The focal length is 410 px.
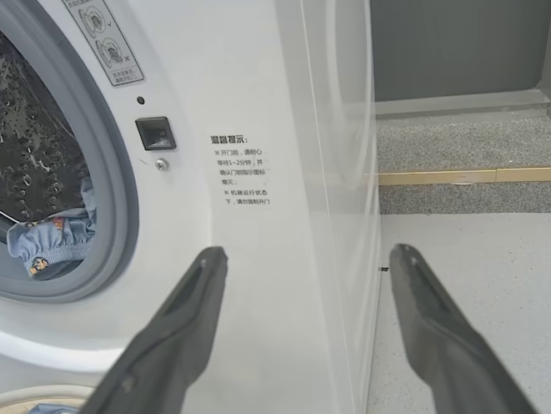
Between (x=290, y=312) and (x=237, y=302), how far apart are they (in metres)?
0.042

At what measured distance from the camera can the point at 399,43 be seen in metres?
1.083

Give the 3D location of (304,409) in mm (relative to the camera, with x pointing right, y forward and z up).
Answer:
(26, 373, -183)

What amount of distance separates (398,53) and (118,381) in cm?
118.1

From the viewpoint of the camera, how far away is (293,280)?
29.1 centimetres

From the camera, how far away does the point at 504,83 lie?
1.069 metres

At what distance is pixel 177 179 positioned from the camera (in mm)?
294

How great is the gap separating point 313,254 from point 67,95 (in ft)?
0.630

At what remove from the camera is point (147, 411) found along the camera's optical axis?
0.067 metres

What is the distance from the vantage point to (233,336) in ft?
1.121

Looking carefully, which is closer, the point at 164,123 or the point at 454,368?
the point at 454,368

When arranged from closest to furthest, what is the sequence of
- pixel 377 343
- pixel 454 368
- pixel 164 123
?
pixel 454 368 → pixel 164 123 → pixel 377 343

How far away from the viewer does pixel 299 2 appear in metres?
0.223

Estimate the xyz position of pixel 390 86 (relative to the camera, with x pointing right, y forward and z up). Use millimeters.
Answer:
(331, 1154, 347)

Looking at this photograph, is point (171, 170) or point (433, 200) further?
point (433, 200)

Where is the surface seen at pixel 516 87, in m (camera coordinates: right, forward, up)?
(0.661, 1.066, 0.329)

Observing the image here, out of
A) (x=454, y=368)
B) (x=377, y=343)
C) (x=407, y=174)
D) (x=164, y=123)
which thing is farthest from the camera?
(x=407, y=174)

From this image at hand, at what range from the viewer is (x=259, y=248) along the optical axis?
0.929 feet

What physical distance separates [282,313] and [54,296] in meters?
0.249

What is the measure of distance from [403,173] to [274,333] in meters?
0.691

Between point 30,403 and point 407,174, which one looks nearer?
point 30,403

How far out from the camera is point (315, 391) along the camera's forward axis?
1.167 feet

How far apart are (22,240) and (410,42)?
1.011m
